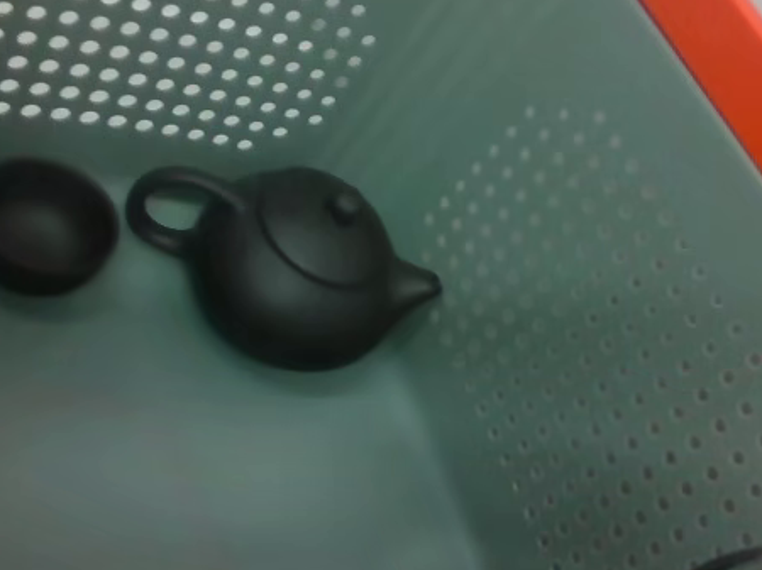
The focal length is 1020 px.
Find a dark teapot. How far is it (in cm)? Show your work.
Position in the image: (302, 283)
Edge pixels: (210, 176), (370, 349)
Size in the image = sqrt((370 - 210)^2 + (349 - 176)^2) = 236 px
Actual size: about 8.5 cm
Depth = focal length * actual size / size in the image = 1020 * 8.5 / 236 = 36.7 cm
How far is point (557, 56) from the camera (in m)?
0.339
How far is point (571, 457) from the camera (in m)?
0.332
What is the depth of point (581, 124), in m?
0.334
